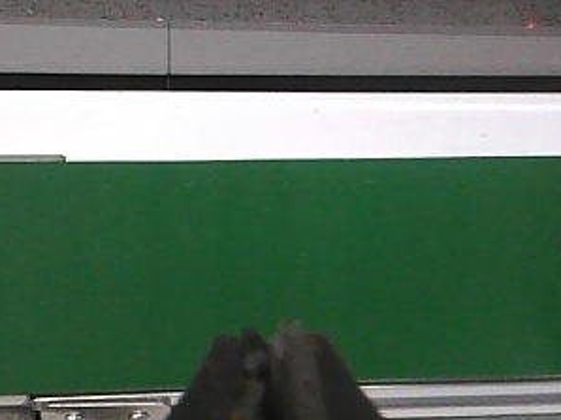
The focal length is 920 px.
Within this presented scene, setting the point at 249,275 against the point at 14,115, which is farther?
the point at 14,115

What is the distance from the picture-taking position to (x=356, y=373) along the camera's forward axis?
0.377 meters

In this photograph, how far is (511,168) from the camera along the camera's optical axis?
19.19 inches

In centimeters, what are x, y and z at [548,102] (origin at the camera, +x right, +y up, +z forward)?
(19.4, 7.8, 67.1)

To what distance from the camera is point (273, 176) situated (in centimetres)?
47.0

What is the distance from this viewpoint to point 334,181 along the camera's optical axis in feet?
1.543

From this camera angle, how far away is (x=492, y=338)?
1.290 feet

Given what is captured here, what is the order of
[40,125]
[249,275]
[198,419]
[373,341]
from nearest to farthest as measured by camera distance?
[198,419] → [373,341] → [249,275] → [40,125]

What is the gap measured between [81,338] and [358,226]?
142 mm

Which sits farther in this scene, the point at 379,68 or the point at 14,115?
the point at 379,68

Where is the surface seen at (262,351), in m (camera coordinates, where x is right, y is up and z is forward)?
(-0.002, -0.017, 0.112)

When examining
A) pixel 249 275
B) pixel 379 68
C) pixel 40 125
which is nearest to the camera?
pixel 249 275

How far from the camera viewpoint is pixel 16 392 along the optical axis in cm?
35.3

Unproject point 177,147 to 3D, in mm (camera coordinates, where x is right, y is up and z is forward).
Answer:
(-67, 40, 598)

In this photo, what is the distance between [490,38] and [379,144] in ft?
0.390

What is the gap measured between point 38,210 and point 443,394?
0.670 ft

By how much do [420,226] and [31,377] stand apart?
194mm

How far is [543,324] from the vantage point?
15.77 inches

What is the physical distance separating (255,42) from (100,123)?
121 millimetres

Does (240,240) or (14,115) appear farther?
(14,115)

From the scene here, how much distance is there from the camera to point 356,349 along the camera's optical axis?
0.383 metres

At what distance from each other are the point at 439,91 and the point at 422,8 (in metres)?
0.079

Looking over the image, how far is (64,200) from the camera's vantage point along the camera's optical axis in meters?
0.444
